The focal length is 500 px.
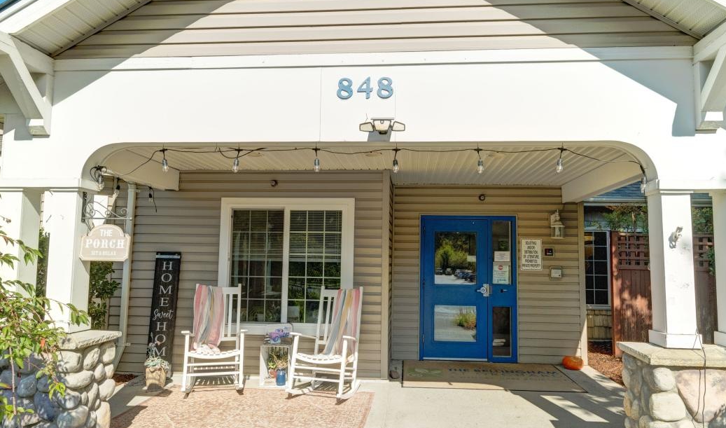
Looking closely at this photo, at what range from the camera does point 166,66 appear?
13.0 feet

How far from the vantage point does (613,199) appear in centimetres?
739

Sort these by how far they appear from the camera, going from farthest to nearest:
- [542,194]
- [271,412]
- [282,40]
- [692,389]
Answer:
[542,194] → [271,412] → [282,40] → [692,389]

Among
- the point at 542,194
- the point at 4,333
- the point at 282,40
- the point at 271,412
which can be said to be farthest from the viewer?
the point at 542,194

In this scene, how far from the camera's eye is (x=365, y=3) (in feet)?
12.8

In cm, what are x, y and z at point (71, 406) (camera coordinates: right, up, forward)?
(-210, -139, 368)

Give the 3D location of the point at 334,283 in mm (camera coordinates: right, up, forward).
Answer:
(-352, -865, 6294)

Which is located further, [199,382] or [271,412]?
[199,382]

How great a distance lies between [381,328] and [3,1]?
4.78 metres

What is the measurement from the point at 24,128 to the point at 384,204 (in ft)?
12.3

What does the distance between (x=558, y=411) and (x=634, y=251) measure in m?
3.96

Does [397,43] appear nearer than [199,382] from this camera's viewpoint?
Yes

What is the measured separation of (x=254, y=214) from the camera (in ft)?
21.3

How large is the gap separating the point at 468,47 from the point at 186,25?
2.21 metres

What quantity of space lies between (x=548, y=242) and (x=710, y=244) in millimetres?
2104

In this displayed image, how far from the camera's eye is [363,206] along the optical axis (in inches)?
249

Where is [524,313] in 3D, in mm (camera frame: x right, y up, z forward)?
(2306, -1413, 7111)

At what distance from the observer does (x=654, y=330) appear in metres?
3.63

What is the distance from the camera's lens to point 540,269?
7.10 m

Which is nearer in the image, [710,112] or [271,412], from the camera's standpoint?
[710,112]

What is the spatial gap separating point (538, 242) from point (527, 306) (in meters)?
0.93

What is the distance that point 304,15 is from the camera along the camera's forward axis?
13.0 ft

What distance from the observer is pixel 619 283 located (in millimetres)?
7790
